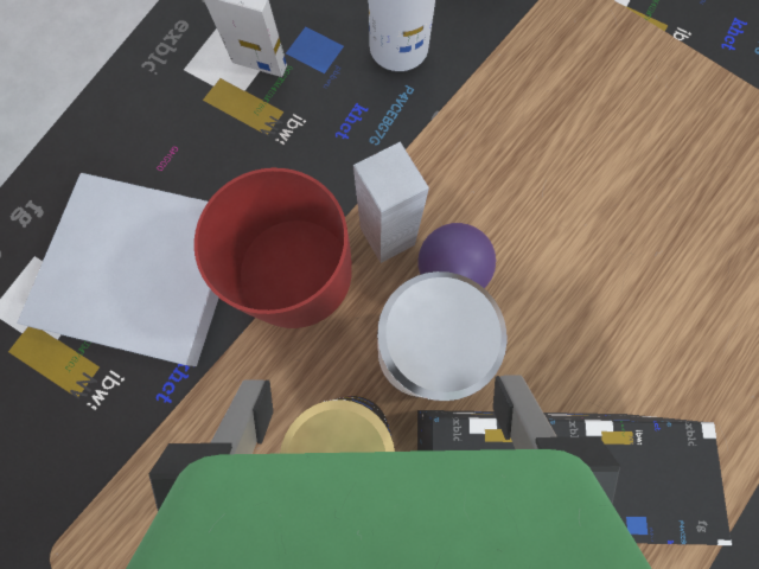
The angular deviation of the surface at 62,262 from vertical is 90 deg.
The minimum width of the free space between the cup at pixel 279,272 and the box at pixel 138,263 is 0.8 centimeters.
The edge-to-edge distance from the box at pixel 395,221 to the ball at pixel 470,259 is 0.8 centimeters.
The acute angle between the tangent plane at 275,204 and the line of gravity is 2 deg.
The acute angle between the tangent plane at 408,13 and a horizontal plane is 90 deg.
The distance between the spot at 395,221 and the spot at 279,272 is 12.0 centimeters.
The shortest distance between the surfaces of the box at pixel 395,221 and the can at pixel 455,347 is 4.4 centimeters.
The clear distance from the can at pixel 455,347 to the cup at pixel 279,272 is 3.8 centimeters.
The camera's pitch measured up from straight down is 13 deg.
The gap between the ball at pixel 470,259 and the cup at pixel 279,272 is 4.9 centimeters.
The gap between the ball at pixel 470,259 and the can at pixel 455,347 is 0.8 centimeters.
